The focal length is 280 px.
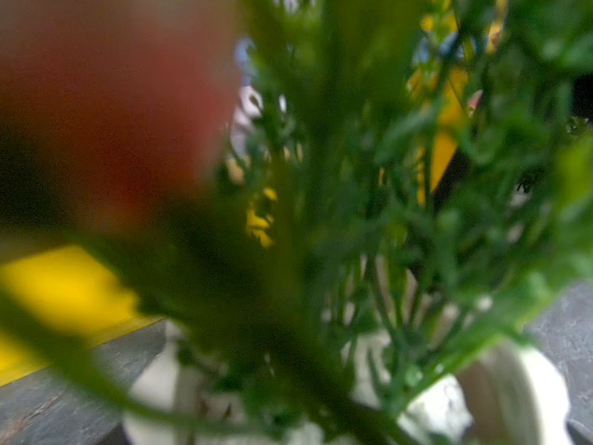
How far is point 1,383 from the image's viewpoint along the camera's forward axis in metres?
0.19

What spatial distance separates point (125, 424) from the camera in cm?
7.6

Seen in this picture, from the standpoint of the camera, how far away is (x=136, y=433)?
0.07 meters

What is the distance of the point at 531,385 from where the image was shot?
6.1cm

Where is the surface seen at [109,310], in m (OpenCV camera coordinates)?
(-0.126, 0.057, 0.215)

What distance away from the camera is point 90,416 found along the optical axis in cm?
16.9

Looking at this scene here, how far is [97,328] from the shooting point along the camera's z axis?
0.20 meters

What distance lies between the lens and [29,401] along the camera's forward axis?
0.18 m

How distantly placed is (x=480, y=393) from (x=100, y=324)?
0.730ft

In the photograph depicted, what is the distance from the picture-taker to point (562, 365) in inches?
5.86

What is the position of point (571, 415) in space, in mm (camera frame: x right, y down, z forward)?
(145, 96, 130)

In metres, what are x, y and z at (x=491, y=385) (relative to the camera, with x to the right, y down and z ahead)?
(0.053, 0.042, 0.070)

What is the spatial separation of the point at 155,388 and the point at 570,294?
0.26 metres

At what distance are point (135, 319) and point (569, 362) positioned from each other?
0.926 feet

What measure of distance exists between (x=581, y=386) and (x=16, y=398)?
32.1 cm

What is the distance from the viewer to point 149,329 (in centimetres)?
20.9
